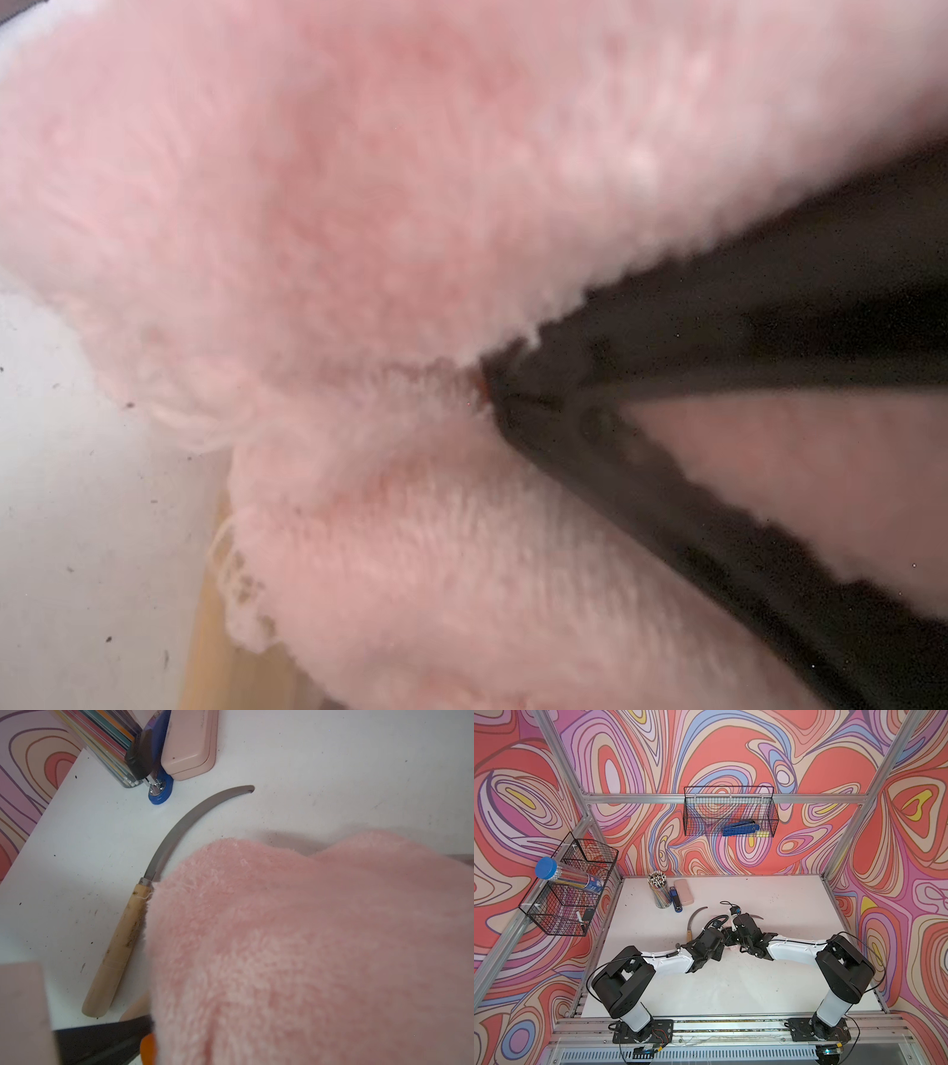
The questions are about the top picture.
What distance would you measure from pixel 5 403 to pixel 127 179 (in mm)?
124

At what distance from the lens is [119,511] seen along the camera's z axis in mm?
133

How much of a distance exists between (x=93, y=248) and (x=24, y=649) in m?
0.120

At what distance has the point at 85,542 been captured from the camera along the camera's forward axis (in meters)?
0.130

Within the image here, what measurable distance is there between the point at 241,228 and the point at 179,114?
13 millimetres

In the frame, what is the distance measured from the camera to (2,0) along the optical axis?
0.575 ft

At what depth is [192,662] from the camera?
0.392 feet

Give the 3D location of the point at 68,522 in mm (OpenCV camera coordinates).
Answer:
(-100, 39, 131)

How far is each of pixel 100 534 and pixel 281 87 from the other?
0.127 metres

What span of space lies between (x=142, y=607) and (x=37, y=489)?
0.129ft

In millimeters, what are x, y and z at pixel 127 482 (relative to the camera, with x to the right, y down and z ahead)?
(-88, 30, 135)

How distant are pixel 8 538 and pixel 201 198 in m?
0.128

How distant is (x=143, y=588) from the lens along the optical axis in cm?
12.8

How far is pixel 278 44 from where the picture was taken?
51mm

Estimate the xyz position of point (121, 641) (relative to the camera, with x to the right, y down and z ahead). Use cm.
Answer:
(-8.3, 6.3, 12.5)

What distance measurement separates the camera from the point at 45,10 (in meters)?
0.178

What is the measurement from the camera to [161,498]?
0.443 ft

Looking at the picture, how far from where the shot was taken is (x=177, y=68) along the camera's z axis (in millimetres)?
55
